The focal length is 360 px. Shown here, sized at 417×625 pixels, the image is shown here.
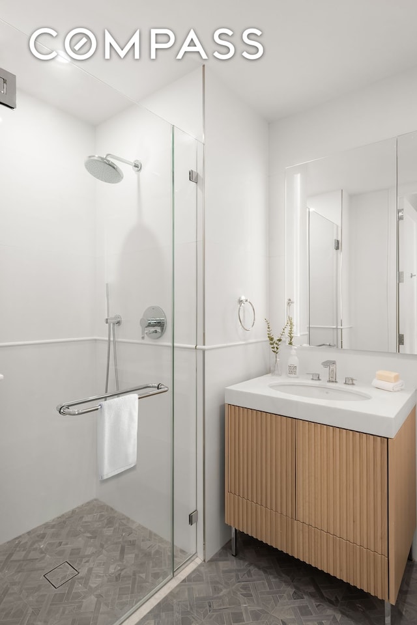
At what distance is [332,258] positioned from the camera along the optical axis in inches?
84.4

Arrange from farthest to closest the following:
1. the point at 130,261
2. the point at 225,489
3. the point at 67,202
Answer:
1. the point at 225,489
2. the point at 130,261
3. the point at 67,202

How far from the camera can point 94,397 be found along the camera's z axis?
1.39 meters

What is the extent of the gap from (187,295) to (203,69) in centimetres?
117

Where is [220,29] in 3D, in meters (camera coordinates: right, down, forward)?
(0.05, -1.29, 1.63)

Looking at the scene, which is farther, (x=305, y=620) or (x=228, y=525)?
(x=228, y=525)

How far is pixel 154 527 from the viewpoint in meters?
1.64

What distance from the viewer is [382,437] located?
4.66ft

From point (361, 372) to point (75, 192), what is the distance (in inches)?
68.6

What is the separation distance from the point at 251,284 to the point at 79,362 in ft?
4.05

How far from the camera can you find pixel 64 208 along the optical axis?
1.29 m

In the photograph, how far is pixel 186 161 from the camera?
182 centimetres

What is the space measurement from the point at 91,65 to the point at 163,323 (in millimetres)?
1369

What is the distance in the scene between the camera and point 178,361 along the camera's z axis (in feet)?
5.92

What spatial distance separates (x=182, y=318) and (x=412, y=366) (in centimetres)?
123

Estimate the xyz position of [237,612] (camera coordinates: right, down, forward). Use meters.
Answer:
(0.12, 1.29, 1.54)

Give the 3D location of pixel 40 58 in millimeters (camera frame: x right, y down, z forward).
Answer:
(-581, -876, 1238)

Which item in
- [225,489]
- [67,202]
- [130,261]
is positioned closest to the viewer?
[67,202]

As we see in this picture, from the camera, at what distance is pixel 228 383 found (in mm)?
2039

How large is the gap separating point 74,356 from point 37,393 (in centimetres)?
18

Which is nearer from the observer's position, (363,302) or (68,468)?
(68,468)

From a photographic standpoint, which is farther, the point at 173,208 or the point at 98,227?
the point at 173,208

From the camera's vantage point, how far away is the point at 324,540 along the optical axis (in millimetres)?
1575
